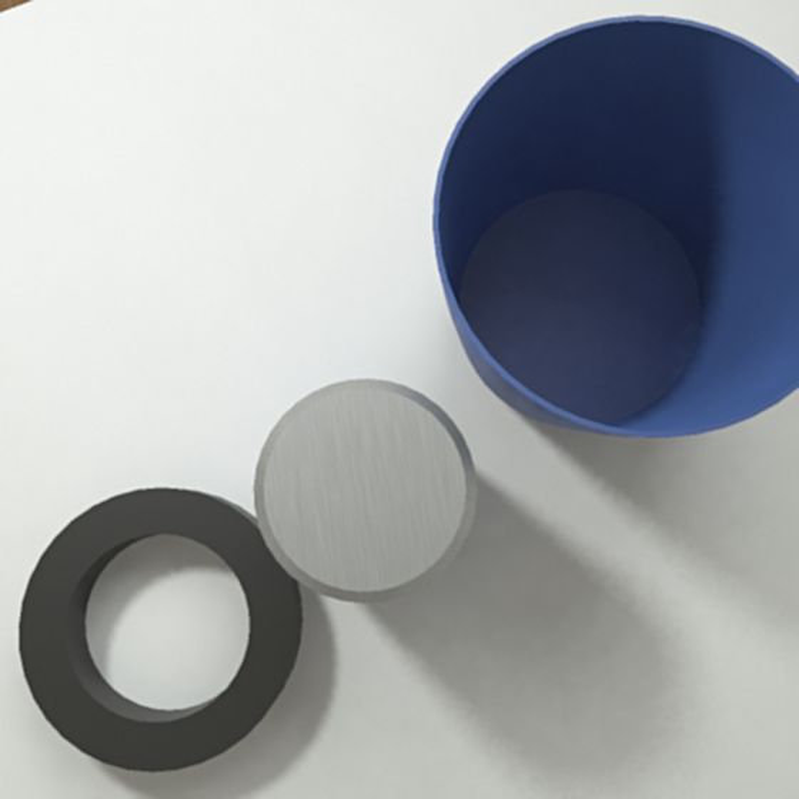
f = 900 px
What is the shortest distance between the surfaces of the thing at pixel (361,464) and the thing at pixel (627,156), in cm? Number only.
2
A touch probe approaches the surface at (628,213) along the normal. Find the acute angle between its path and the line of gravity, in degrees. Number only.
0
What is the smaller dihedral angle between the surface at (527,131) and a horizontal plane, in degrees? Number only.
83
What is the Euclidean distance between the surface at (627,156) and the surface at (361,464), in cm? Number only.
19
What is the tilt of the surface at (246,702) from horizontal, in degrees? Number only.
0
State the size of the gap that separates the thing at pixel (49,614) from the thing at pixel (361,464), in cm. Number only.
1
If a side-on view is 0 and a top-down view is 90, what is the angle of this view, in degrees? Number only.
83
